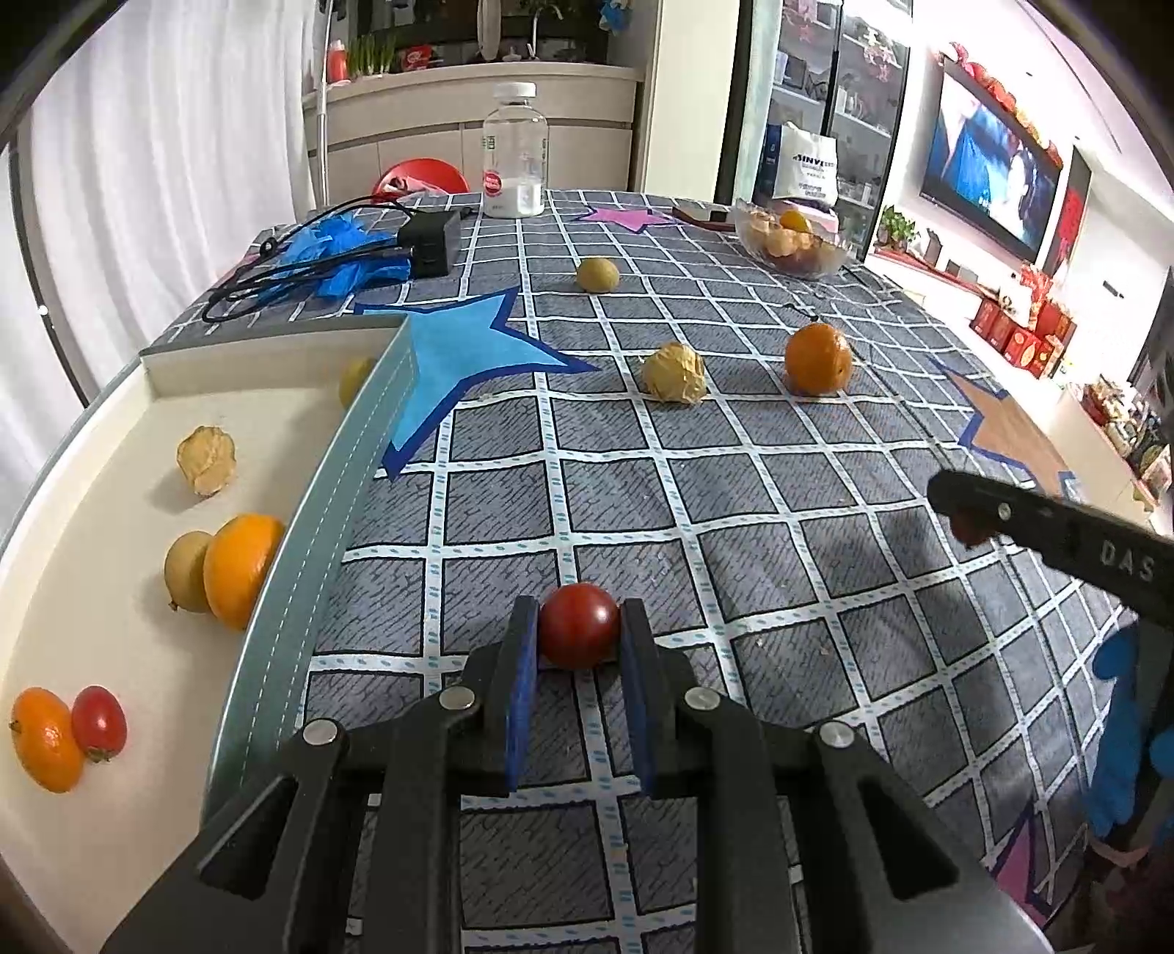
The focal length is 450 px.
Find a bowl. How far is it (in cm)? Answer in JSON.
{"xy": [792, 253], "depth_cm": 33.7}
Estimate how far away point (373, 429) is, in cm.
15.3
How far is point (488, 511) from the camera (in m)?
0.153
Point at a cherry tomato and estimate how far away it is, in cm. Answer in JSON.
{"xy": [580, 617], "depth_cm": 11.0}
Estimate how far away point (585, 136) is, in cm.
113.5
